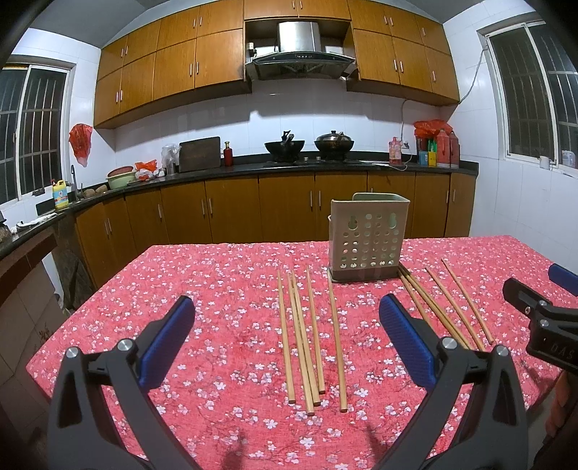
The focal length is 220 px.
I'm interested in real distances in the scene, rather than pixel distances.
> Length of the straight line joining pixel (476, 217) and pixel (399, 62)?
1.54 m
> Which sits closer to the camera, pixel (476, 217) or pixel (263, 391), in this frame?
pixel (263, 391)
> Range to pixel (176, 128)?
1.79 m
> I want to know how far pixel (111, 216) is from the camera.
1.26 m
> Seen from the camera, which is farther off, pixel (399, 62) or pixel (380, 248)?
pixel (399, 62)
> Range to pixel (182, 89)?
1.35 m
